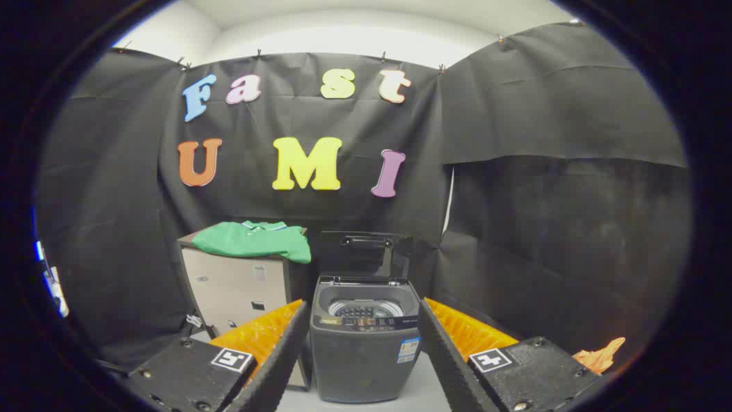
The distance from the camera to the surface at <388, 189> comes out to 1.23 m.
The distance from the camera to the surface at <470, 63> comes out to 0.86 m.
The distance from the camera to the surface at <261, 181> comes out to 1.10 m.
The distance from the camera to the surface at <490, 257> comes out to 0.86 m.
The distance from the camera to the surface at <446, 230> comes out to 1.18 m.
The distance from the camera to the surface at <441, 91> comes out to 1.16 m.
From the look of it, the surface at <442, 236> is 1.19 m from the camera.
